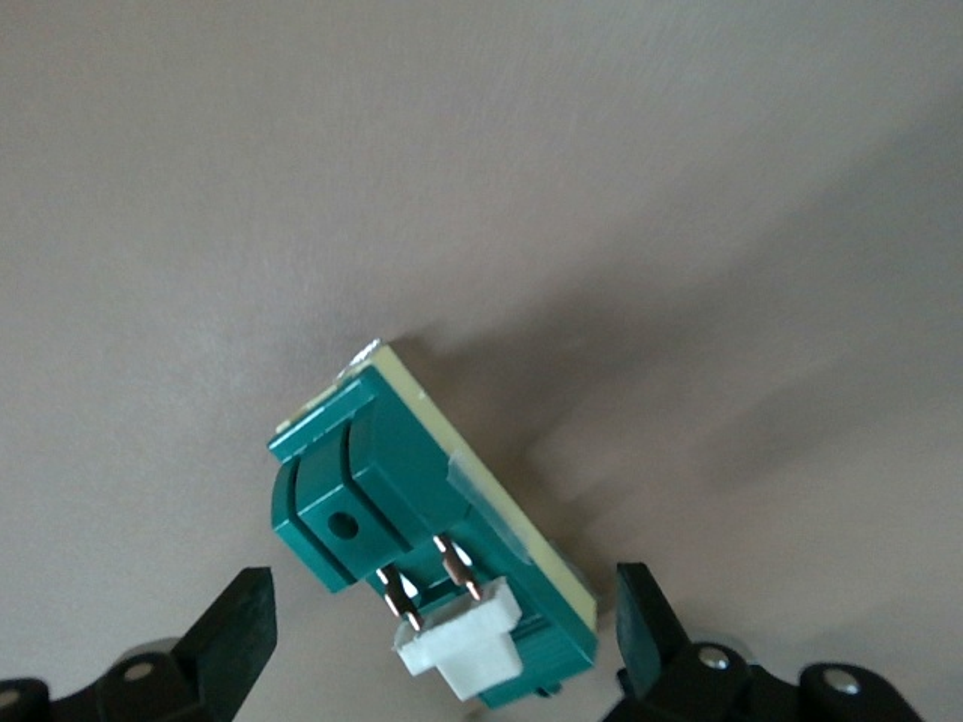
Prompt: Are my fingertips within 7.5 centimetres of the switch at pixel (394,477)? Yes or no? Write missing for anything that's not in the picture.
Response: yes

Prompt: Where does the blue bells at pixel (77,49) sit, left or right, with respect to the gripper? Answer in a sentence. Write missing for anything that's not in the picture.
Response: missing

